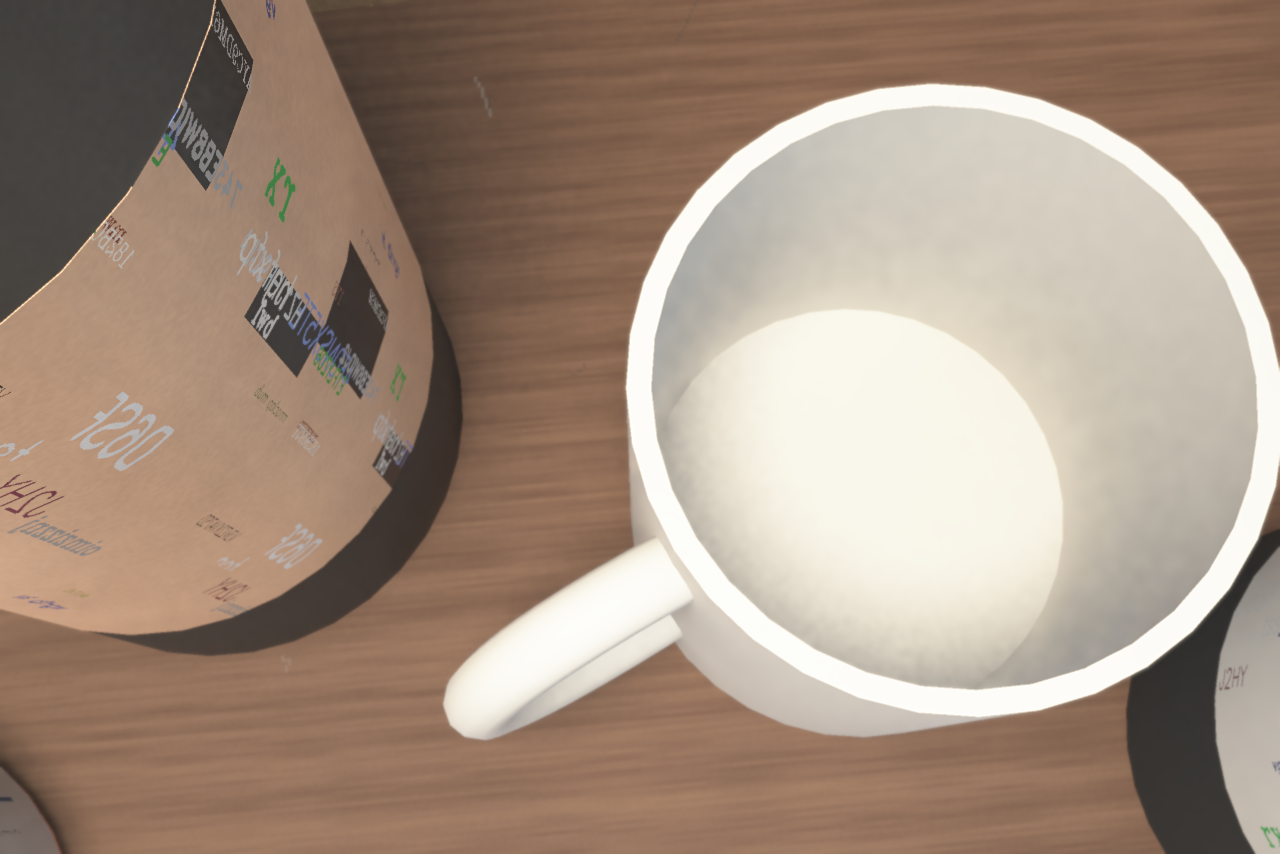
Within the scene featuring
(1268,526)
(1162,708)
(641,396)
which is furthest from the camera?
(1268,526)

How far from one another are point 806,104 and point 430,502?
108 millimetres

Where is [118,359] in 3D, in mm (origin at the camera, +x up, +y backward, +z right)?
(6, -121, -45)

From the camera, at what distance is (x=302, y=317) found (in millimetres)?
152

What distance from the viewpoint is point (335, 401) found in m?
0.174

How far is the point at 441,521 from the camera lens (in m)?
0.258

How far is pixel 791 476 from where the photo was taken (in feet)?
0.839

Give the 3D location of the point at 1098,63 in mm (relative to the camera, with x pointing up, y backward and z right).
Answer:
(72, -280, 91)

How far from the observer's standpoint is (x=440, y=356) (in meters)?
0.235

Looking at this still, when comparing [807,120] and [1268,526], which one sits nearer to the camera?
[807,120]

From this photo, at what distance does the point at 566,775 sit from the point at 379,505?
63 mm

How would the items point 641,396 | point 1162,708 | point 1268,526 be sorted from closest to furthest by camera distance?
point 641,396
point 1162,708
point 1268,526

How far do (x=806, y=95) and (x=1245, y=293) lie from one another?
0.121 meters

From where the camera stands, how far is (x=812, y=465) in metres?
0.256

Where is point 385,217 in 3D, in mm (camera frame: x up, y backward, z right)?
(28, -185, -33)

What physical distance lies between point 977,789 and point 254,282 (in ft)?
0.544

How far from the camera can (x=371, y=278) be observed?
0.175 meters

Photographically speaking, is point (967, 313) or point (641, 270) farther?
point (641, 270)

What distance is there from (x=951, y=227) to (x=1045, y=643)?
68 millimetres

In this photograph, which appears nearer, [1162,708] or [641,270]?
[1162,708]

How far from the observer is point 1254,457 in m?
0.172

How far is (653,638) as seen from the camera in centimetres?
22.8

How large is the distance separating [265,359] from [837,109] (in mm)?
82
